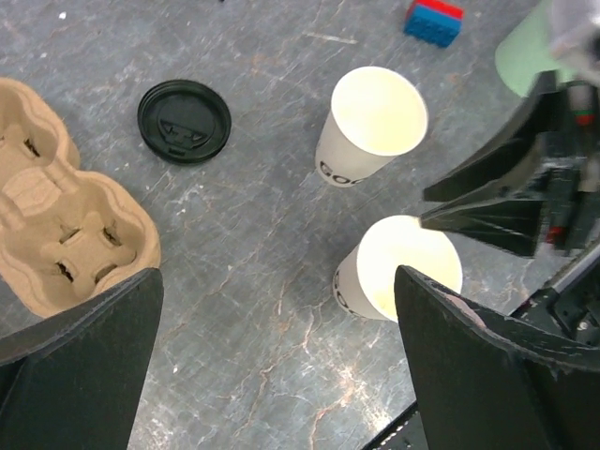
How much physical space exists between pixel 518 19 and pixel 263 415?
0.632m

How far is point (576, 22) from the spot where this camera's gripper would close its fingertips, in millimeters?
166

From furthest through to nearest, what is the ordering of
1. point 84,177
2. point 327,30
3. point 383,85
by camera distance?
point 327,30 > point 383,85 > point 84,177

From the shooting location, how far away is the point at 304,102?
1.559ft

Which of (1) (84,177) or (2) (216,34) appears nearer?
(1) (84,177)

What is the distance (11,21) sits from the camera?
0.422 metres

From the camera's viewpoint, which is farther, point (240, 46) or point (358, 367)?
point (240, 46)

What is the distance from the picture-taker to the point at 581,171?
0.210 metres

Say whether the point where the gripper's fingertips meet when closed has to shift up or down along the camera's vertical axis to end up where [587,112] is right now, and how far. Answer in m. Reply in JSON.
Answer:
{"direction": "up", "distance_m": 0.078}

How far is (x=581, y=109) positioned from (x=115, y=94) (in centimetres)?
41.1

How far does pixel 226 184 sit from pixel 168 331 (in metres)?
0.158

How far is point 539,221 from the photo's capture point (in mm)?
256

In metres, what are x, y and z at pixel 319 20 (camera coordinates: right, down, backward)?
(0.024, -0.260, -0.514)

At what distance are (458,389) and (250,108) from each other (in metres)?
0.410

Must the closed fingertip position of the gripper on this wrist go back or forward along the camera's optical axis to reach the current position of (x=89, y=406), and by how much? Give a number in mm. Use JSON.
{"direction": "back", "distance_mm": 59}

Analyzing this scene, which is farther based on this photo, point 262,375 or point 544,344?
point 262,375

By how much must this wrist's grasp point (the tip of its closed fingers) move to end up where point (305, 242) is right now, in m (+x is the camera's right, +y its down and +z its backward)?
(0.013, -0.001, -0.278)

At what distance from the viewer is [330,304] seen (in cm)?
41.5

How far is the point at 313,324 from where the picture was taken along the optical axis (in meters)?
0.405

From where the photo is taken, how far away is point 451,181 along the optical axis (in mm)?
305

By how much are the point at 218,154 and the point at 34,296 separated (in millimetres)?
224

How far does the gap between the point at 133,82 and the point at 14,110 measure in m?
0.130

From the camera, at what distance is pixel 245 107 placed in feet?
1.494

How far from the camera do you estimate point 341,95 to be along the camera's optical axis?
361mm

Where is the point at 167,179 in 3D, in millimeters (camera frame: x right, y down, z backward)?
(-137, -47, -412)

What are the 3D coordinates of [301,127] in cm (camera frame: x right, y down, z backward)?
(0.1, -11.2, -46.5)

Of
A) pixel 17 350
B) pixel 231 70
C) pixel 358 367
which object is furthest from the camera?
pixel 231 70
